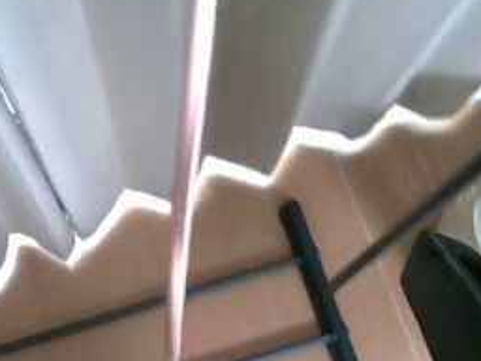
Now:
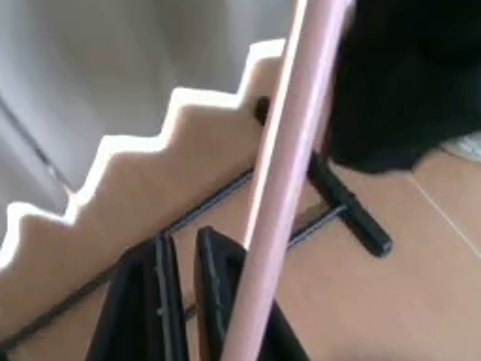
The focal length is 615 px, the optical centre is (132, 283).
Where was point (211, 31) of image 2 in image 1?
[265, 130]
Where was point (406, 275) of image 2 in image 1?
out of view
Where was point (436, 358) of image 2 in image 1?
out of view
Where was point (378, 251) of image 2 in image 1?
out of view
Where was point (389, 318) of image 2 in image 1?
out of view
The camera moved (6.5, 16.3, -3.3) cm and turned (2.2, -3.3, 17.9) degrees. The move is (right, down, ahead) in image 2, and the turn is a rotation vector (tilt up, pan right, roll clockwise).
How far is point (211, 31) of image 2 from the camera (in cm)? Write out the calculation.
Match in image 1: (265, 130)
Lens distortion: small
Without the rotation = (265, 130) rotated by (-2.2, 3.3, -17.9) degrees = (250, 114)
Shift in y = 114 − 31 = 83 px
Pixels from centre = 114 − 283 = -169 px
Depth = (focal length × move down − pixels from centre × move ahead) / shift = (615 × 16.3 − (-169) × (-3.3)) / 83 = (10024.5 − 557.7) / 83 = 9466.8 / 83 = 114.1 cm
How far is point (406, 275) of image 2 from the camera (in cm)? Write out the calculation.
Match in image 1: out of view, so can't triangulate
Depth ≈ 116.6 cm
